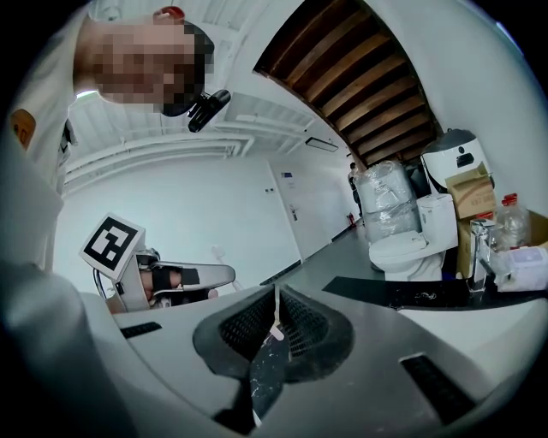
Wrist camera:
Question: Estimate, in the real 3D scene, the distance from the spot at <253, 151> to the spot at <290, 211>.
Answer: 1.480 meters

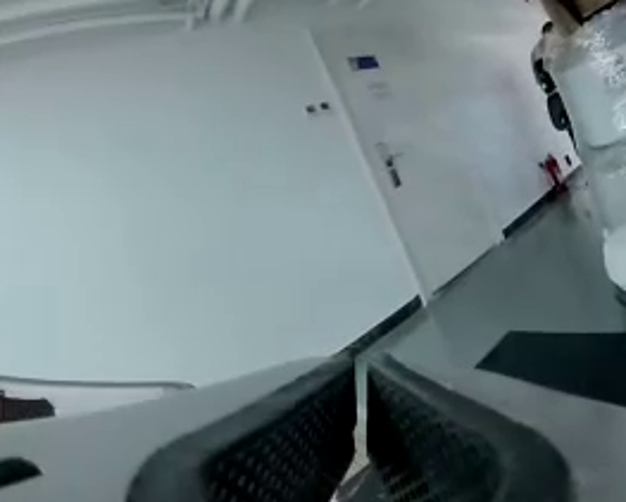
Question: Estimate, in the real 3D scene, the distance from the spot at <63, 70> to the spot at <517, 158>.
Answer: 4.000 meters

